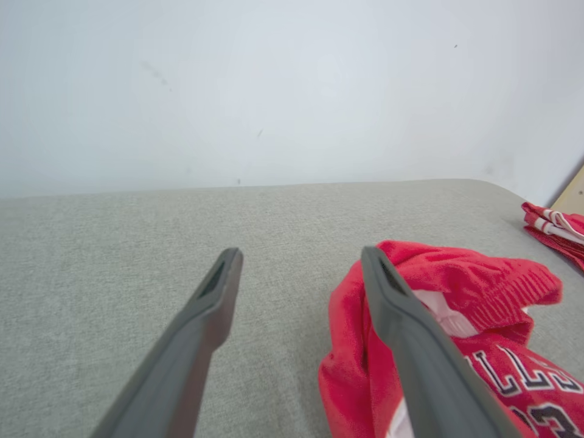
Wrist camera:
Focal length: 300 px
Which one is closer to the lens, the spot at 376,49 or the spot at 288,286, in this image?
Answer: spot at 288,286
Which one is closer to the lens, the spot at 180,375 or the spot at 107,331, in this image?
Answer: spot at 180,375
Which one is closer to the lens, the spot at 52,322 or the spot at 317,81, in this image?
Answer: spot at 52,322
what is distance of the spot at 427,190 to the camera
Give it in centimetres.
Answer: 45.0
The spot at 180,375 is how far from the spot at 52,322 (centimetres)?
Answer: 16.0
If you measured straight from the spot at 376,49 to the spot at 427,190 with a ruler, what would you get (centimetres)?
Answer: 27.6
